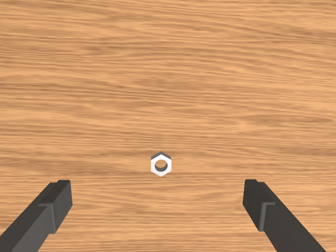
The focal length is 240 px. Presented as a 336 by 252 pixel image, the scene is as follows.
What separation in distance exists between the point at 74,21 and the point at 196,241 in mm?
246

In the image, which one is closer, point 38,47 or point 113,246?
point 38,47

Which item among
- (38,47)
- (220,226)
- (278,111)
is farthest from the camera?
(220,226)

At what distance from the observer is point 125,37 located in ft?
0.681

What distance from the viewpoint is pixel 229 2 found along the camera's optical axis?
20.8 centimetres

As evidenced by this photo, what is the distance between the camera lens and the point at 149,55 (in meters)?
0.212

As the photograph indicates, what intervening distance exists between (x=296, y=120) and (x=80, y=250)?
0.257 metres

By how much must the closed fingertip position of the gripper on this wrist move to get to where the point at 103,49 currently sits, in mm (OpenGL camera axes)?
(-51, 107, -65)

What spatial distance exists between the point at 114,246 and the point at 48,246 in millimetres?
66

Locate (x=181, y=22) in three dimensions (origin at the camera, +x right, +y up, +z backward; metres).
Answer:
(0.012, 0.091, -0.209)

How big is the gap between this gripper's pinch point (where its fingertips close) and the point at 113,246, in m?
0.147

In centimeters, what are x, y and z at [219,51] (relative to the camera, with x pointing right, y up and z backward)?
(4.7, 6.8, -21.6)

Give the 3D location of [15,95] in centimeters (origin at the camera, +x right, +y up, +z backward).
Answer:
(-13.5, 2.7, -21.1)

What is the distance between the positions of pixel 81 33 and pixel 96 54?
2.0cm

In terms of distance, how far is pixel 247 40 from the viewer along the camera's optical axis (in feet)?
0.709

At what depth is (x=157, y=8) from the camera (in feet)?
0.672

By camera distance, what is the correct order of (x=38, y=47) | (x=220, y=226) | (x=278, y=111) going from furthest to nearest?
(x=220, y=226)
(x=278, y=111)
(x=38, y=47)

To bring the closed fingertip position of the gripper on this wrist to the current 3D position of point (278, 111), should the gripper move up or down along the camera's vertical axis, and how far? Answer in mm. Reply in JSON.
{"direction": "up", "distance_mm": 54}

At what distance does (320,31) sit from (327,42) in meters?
0.012

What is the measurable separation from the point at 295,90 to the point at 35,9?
24.3cm

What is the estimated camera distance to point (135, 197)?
0.787 ft

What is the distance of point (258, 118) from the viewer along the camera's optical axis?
0.763 ft

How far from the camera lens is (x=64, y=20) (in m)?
0.201

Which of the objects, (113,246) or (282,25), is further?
(113,246)

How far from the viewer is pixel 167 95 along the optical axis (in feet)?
0.725

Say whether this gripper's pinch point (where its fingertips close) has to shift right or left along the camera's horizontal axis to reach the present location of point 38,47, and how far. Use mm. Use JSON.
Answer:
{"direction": "left", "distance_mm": 106}

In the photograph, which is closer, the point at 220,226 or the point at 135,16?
the point at 135,16
